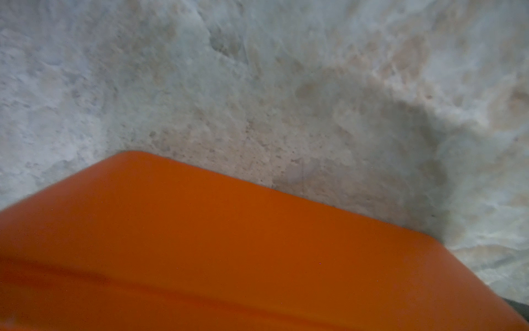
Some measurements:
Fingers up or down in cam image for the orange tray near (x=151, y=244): up
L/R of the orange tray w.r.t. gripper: left
